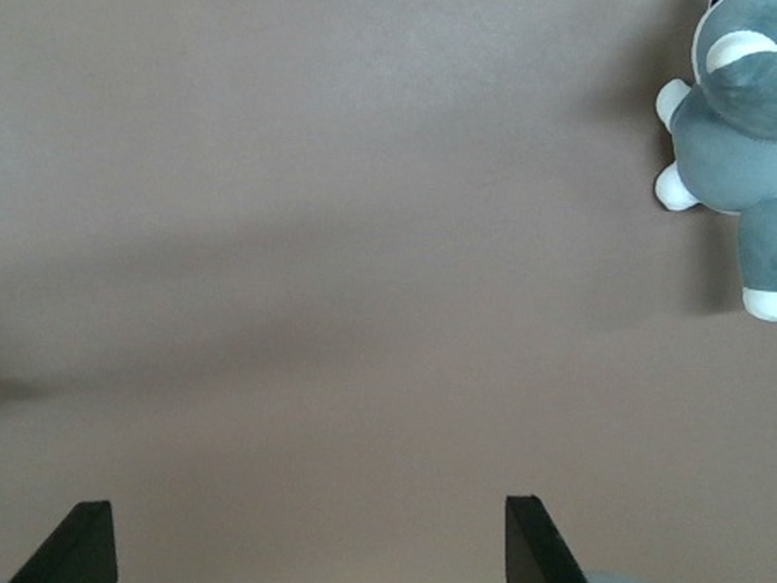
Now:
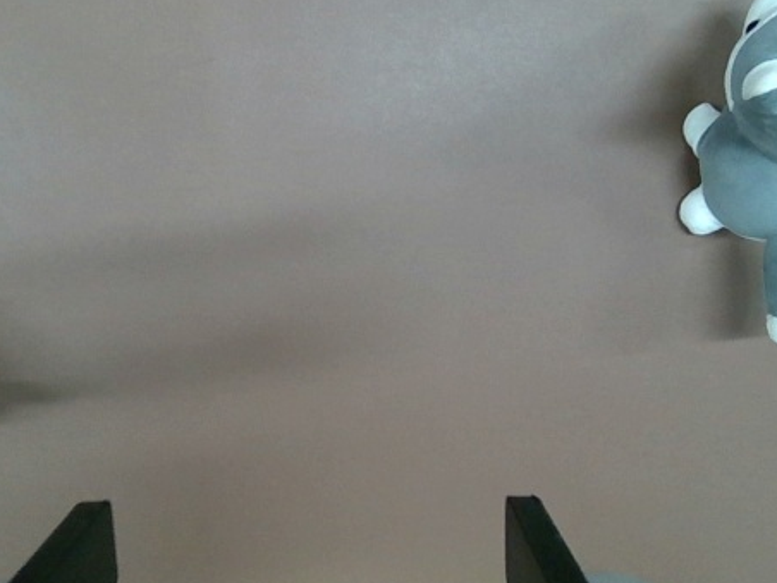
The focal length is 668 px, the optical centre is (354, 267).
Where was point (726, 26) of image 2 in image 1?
[695, 1]
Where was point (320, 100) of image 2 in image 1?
[293, 89]
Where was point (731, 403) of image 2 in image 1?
[714, 377]
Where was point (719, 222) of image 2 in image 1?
[694, 197]
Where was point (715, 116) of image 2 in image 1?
[687, 91]
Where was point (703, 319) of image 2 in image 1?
[683, 294]
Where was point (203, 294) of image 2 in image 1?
[185, 287]
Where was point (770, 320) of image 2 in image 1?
[746, 293]
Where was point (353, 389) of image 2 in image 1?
[337, 376]
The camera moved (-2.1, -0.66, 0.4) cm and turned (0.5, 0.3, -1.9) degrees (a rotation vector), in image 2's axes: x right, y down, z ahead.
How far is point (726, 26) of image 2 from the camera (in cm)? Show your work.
Match in image 1: (695, 1)
Lens distortion: small
Corrected for the turn = (695, 1) rotated by (-0.5, -0.3, 1.9) degrees = (698, 20)
Shift in x = 698 - 726 = -28 px
Pixels from centre = 698 - 354 = 344 px
Depth = (focal length * move right - pixels from centre * move ahead) / shift = (668 * (-2.1) - 344 * 0.4) / (-28) = (-1402.8 - 137.6) / (-28) = -1540.4 / (-28) = 55.0 cm
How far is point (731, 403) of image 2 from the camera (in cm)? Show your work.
Match in image 1: (714, 377)
Lens distortion: small
Corrected for the turn = (714, 377) rotated by (-0.5, -0.3, 1.9) degrees = (706, 394)
Shift in x = 706 - 731 = -25 px
Pixels from centre = 706 - 354 = 352 px
Depth = (focal length * move right - pixels from centre * move ahead) / shift = (668 * (-2.1) - 352 * 0.4) / (-25) = (-1402.8 - 140.8) / (-25) = -1543.6 / (-25) = 61.7 cm
